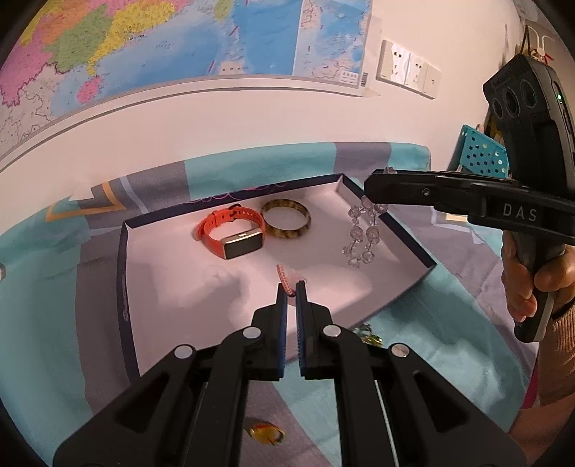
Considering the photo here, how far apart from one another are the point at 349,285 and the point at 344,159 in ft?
0.867

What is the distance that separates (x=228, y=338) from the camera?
7.3cm

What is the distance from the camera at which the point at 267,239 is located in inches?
9.48

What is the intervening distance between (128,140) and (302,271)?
0.269 metres

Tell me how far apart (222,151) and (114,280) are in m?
0.223

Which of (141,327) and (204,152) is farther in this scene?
(204,152)

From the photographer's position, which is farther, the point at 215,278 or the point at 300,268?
the point at 300,268

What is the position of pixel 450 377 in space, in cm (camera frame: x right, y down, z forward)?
(15.8, 14.3, 13.7)

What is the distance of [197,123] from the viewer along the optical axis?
9.79 inches

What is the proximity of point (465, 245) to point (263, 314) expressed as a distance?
0.356m

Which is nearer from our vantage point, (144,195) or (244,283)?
(244,283)

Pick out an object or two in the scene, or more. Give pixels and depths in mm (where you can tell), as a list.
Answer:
- mottled bangle [286,223]
- shallow white tray [173,287]: 181 mm
- orange smartwatch [234,234]
- thin pink bracelet [284,278]
- teal perforated basket [478,151]

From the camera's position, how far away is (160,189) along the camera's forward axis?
258 millimetres

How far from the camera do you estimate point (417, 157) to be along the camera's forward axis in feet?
1.640

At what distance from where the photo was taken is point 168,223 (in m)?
0.223

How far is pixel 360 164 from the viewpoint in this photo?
41.9cm

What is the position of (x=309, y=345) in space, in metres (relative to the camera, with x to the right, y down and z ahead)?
(0.008, 0.042, 0.075)

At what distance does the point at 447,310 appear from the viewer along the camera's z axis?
19.5cm
